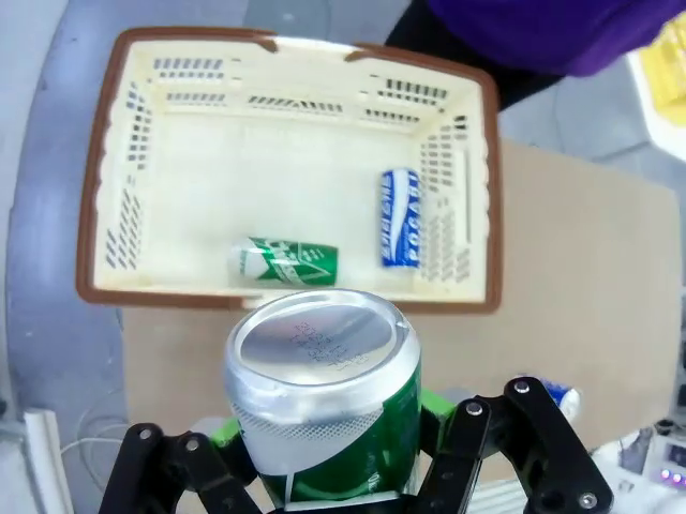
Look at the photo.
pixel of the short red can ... not in view
blue can pixel ... (400, 216)
closest to lens, the surface at (54, 304) or the cream basket at (276, 43) ... the cream basket at (276, 43)
held green can pixel ... (323, 386)
